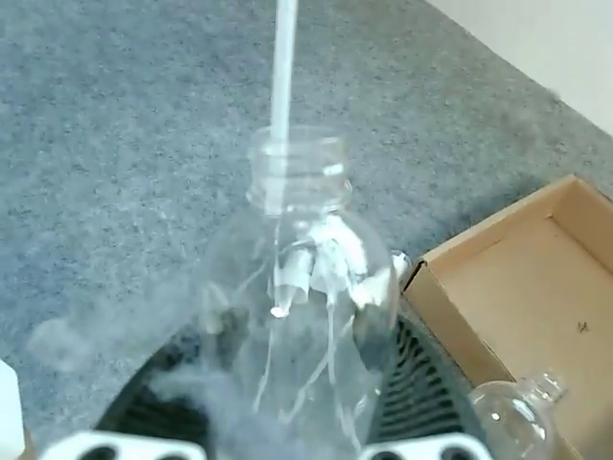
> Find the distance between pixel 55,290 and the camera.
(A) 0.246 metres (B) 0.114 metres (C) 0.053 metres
A
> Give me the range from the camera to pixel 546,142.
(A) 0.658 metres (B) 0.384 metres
B
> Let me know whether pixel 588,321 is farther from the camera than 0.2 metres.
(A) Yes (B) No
A
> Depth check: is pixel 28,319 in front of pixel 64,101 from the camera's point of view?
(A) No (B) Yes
B
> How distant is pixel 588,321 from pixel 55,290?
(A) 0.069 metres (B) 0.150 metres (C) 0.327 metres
C
